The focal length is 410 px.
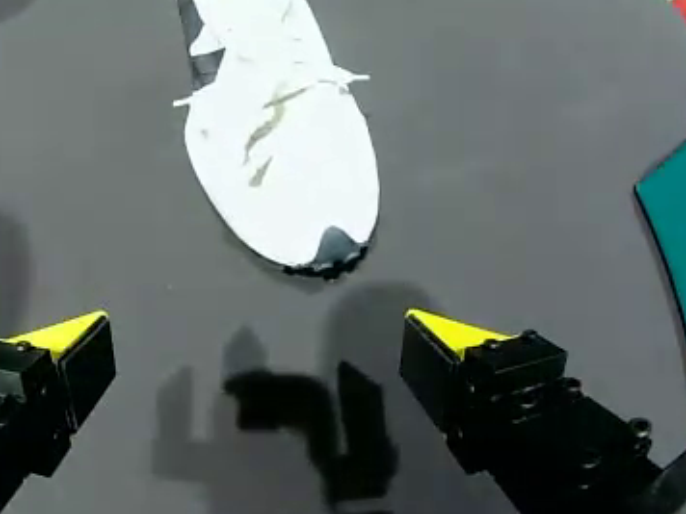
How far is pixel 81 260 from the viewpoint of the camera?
0.24 m

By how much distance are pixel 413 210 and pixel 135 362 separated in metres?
0.20

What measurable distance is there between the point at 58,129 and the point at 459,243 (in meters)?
0.32

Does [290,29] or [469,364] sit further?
[290,29]

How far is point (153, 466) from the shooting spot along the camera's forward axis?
20.7cm

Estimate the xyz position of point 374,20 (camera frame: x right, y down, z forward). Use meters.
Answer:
(0.036, -0.201, 0.312)

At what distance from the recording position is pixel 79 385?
3.26 inches

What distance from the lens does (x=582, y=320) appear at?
0.25 m

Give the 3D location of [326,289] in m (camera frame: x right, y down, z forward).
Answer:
(-0.009, 0.020, 0.247)

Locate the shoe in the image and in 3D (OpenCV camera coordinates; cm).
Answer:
(261,106), at (-4.0, -7.5, 19.0)

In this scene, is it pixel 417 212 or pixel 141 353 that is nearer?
pixel 141 353

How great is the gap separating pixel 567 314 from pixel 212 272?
0.780 ft

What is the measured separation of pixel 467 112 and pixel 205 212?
20.6cm

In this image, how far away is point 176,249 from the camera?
0.25 meters

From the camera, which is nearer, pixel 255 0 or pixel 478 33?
pixel 255 0

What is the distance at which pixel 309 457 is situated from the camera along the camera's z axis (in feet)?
0.72

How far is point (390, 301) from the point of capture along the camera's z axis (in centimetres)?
24.7

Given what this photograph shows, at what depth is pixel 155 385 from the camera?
222 mm
